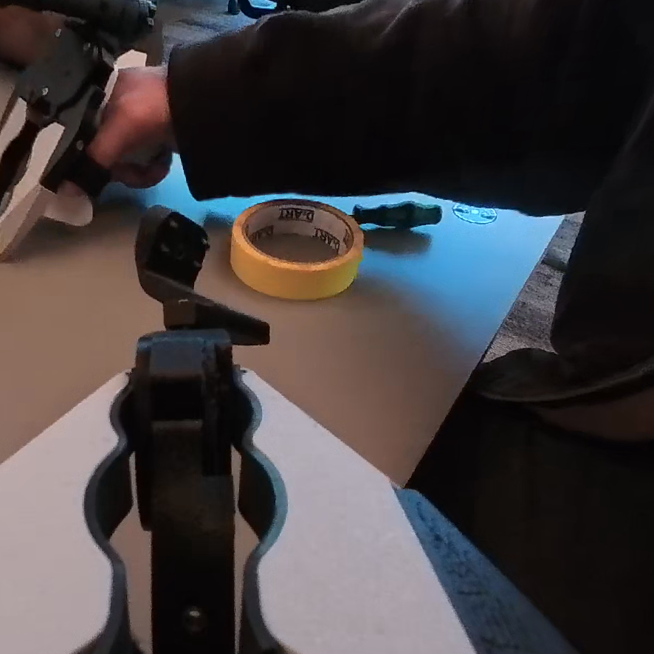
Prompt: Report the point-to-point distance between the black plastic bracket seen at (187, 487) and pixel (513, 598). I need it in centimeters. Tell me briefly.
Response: Around 5.8cm.

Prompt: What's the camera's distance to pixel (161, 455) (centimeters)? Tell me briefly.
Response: It's 10.8cm away.

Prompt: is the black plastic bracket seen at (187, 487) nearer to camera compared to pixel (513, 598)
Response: no

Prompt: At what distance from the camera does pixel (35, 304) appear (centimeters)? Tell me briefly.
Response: Estimated at 38.1cm.

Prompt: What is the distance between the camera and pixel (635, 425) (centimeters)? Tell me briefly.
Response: The depth is 35.9cm.

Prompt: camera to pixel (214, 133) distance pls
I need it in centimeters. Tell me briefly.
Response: Its depth is about 41.9cm.

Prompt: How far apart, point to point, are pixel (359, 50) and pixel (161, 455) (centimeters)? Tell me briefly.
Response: Looks like 34.9cm.

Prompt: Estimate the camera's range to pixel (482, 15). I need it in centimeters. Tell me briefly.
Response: It's roughly 39.0cm from the lens.

